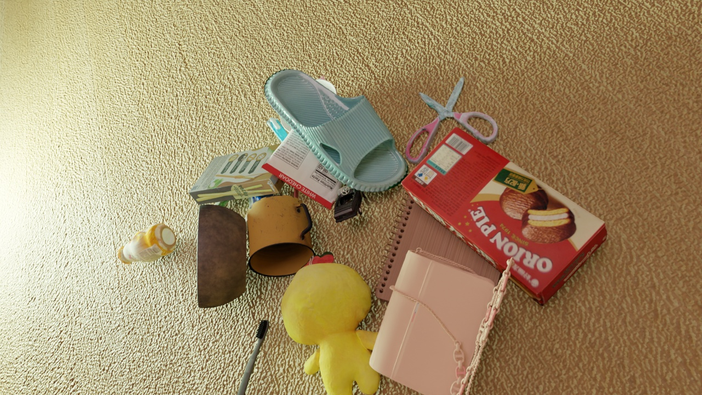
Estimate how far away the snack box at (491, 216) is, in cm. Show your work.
Edges: (432, 149), (578, 268)
True span ≈ 24.1 cm
Apparent span = √((578 − 432)² + (268 − 149)²) = 188 px
Focal length ≈ 500 px
Distance from the camera = focal length × true span ÷ apparent span = 500 × 24.1 ÷ 188 = 64.1 cm
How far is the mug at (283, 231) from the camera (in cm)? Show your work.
Edges: (278, 195), (278, 276)
True span ≈ 12.6 cm
Apparent span = 276 − 195 = 81 px
Distance from the camera = focal length × true span ÷ apparent span = 500 × 12.6 ÷ 81 = 77.8 cm
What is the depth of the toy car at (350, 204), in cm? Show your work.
Edges: (345, 186), (345, 220)
True span ≈ 5.3 cm
Apparent span = 220 − 186 = 34 px
Distance from the camera = focal length × true span ÷ apparent span = 500 × 5.3 ÷ 34 = 77.9 cm
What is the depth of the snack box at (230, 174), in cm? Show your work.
Edges: (189, 194), (280, 180)
True span ≈ 16.4 cm
Apparent span = √((280 − 189)² + (194 − 180)²) = 92 px
Distance from the camera = focal length × true span ÷ apparent span = 500 × 16.4 ÷ 92 = 89.1 cm
